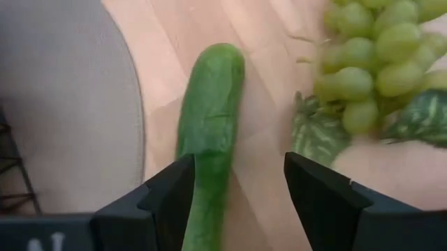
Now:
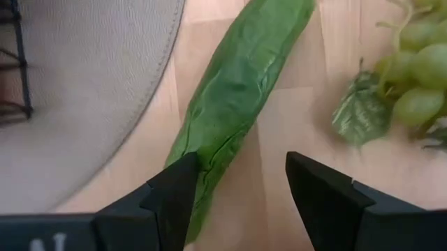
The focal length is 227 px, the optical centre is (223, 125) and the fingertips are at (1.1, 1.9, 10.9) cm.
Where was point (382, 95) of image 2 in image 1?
[330, 112]
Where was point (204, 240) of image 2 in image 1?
out of view
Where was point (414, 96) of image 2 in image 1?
[354, 108]
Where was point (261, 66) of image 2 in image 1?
[217, 130]
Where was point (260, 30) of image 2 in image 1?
[205, 102]
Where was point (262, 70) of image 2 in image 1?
[219, 133]
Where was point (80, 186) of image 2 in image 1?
out of view
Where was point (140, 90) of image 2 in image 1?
[128, 179]
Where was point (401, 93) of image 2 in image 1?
[344, 106]
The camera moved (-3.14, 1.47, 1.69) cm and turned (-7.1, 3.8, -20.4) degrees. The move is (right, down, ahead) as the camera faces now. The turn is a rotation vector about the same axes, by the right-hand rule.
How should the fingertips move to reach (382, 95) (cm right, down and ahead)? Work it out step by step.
Same point in image 1: (330, 112)
Lens distortion: small
With the camera's turn undone = (330, 112) rotated by (7.1, -3.8, 20.4) degrees = (316, 120)
Disparity in x = 316 − 382 = -66 px
Pixels from centre = 316 − 223 = 93 px
Depth = (focal length × move right − pixels from centre × move ahead) / disparity = (227 × (-3.14) − 93 × 1.69) / (-66) = (-712.78 − 157.17) / (-66) = -869.95 / (-66) = 13.2 cm
Right of the camera ≈ 9.4 cm
Down from the camera ≈ -1.8 cm
Offset = (right, down, depth) − fingertips = (9.4, -1.8, 13.2) − (1.1, 1.9, 10.9) = (8.3, -3.7, 2.3) cm
Would closing now pinch that exact spot? no
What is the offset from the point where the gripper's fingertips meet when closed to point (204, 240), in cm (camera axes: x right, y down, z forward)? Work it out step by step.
Same point in image 1: out of view, so can't triangulate
Depth by eye ≈ 13.6 cm
Right of the camera = (x − centre x) × depth / focal length = (204 − 223) × 13.6 / 227 = -1.1 cm
Down from the camera = (y − centre y) × depth / focal length = (240 − 125) × 13.6 / 227 = 6.9 cm
Offset = (right, down, depth) − fingertips = (-1.1, 6.9, 13.6) − (1.1, 1.9, 10.9) = (-2.2, 5.0, 2.7) cm
Would closing now pinch that exact spot? no
